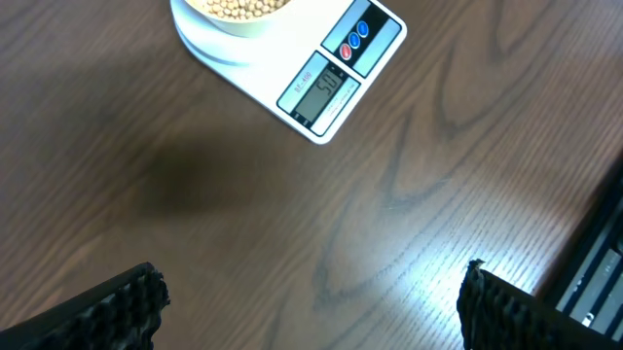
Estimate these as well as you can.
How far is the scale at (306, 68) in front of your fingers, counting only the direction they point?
approximately 24.9 centimeters

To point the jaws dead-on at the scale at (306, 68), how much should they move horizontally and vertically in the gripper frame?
left: 0.8 centimeters, then up: 3.1 centimeters

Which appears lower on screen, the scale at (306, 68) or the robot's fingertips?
the robot's fingertips

